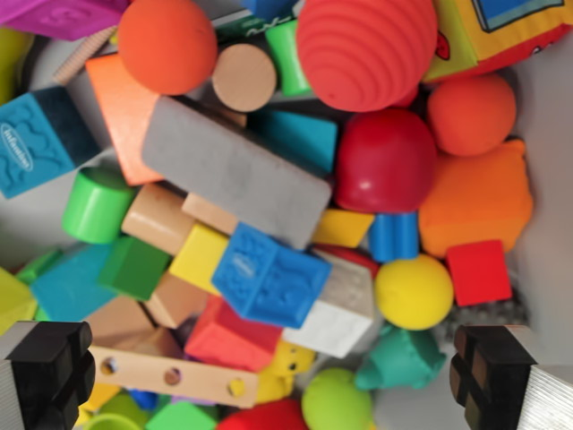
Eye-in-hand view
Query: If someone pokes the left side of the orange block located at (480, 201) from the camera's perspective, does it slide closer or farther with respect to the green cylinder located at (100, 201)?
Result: farther
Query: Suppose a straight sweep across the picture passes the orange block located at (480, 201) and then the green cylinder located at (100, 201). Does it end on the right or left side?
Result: left
